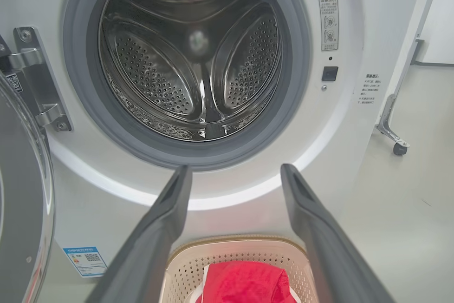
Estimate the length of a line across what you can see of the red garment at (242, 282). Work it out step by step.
Real size ≈ 15.0 cm
Opposite edges: (205, 282), (288, 282)
Apparent size = 288 - 205 = 83 px
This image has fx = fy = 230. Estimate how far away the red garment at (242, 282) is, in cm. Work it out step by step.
Depth = focal length * real size / apparent size = 230 * 15.0 / 83 = 41.6 cm
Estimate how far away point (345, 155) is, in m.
0.371
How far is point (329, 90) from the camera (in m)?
0.320
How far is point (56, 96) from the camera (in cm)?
28.1
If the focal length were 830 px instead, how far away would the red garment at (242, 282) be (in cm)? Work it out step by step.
Depth = focal length * real size / apparent size = 830 * 15.0 / 83 = 150.0 cm
